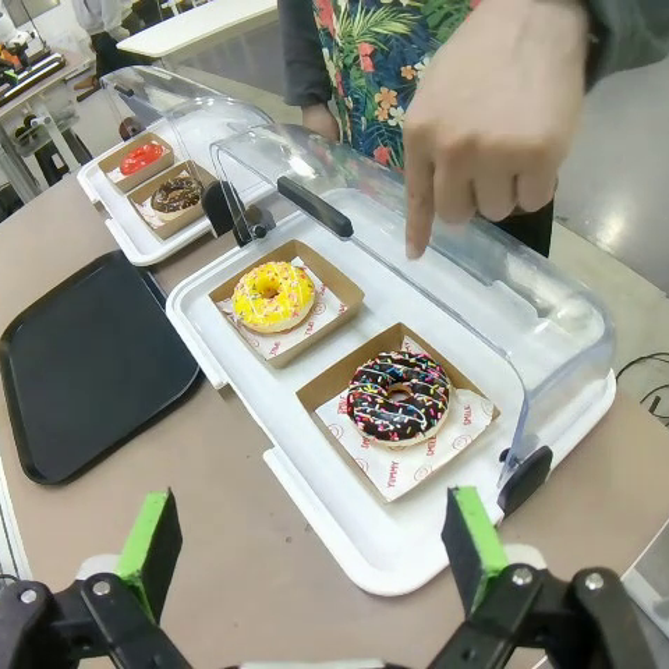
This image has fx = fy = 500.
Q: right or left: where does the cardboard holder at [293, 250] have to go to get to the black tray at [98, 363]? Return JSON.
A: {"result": "left"}
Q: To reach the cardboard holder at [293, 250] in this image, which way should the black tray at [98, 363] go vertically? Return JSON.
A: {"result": "up"}
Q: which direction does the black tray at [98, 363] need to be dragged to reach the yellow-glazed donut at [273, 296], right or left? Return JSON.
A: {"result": "right"}
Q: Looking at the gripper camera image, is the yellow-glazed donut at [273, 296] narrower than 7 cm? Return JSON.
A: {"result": false}
